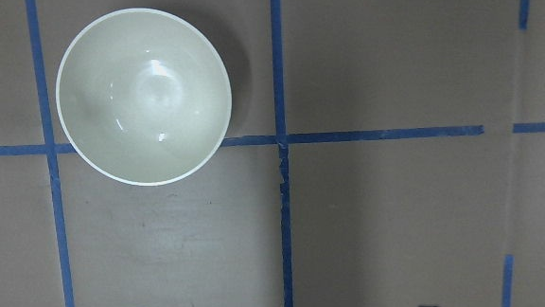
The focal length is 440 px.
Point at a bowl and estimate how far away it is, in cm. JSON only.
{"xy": [144, 92], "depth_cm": 44.4}
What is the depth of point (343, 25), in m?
0.434
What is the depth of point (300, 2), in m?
0.431
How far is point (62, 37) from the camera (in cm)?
43.9
